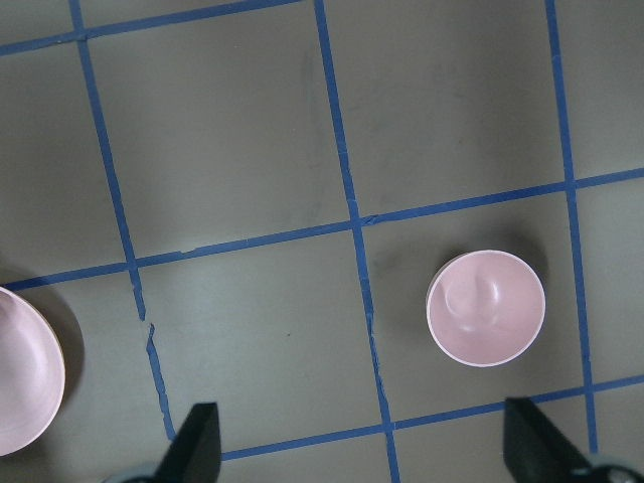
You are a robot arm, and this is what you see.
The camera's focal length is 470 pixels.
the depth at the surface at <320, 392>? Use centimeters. 53.0 centimeters
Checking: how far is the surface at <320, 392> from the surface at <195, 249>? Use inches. 8.4 inches
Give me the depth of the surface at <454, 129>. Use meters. 0.495 meters
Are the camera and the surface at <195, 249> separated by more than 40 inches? nope
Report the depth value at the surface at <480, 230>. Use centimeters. 51.2 centimeters
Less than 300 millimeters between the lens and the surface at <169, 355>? nope
